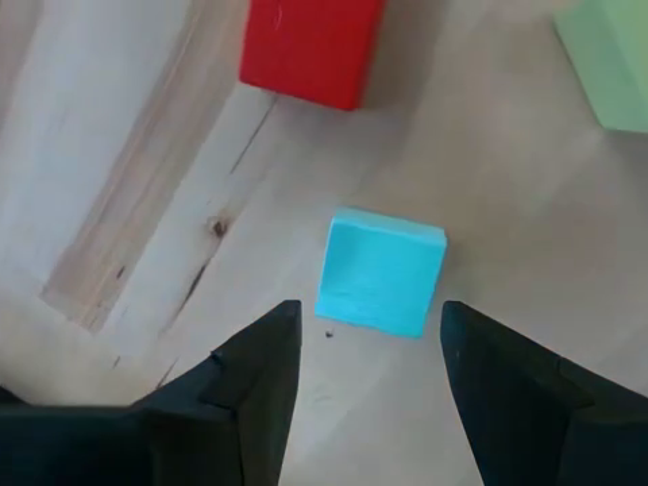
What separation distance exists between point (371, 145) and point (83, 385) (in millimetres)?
136

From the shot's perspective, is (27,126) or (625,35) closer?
(625,35)

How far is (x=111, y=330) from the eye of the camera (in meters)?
0.149

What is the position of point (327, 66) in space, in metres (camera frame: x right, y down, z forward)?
(0.001, -0.038, 0.095)

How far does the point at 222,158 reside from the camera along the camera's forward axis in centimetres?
12.1

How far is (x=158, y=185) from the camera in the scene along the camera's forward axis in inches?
5.02

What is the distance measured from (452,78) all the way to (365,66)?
2.2cm

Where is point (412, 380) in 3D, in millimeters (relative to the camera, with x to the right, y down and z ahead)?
(27, 42, 131)

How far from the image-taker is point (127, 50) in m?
0.116

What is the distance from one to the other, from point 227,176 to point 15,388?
4.97 inches

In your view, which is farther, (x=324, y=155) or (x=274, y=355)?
(x=324, y=155)

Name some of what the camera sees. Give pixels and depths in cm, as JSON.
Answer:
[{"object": "red block", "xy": [313, 50], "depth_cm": 9.4}, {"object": "small teal cube", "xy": [378, 274], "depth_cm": 10.6}]

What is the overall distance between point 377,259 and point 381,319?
0.016 meters

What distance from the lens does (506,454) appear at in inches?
2.95

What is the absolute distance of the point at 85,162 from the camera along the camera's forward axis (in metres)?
0.130

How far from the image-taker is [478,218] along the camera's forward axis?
11.1cm

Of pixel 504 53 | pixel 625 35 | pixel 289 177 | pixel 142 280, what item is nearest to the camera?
pixel 625 35

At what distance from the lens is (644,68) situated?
72 mm
